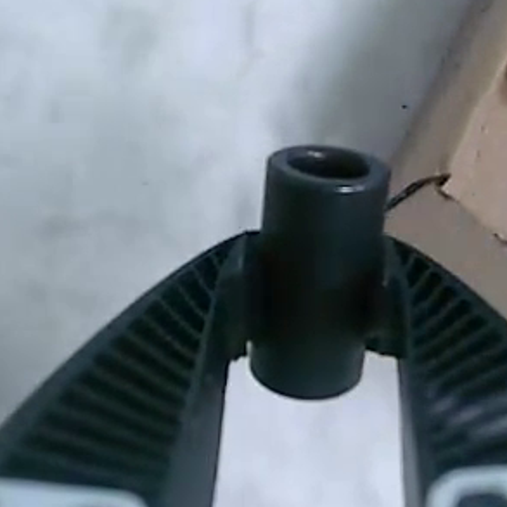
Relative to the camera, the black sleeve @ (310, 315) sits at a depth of 0.123 metres.
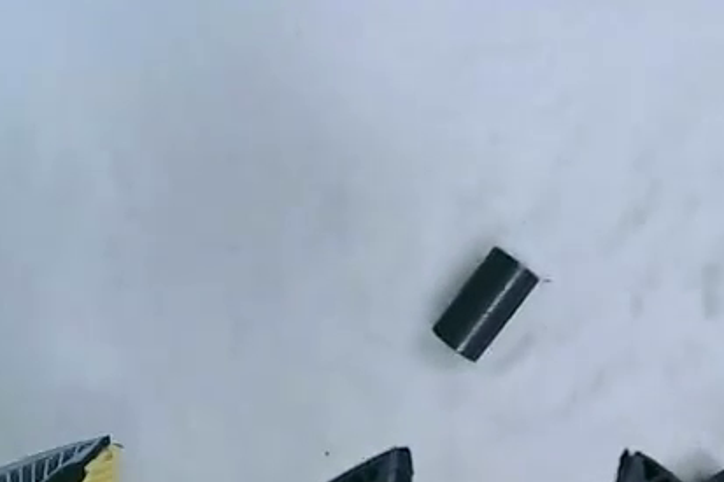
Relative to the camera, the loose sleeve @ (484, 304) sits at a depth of 0.245 metres.
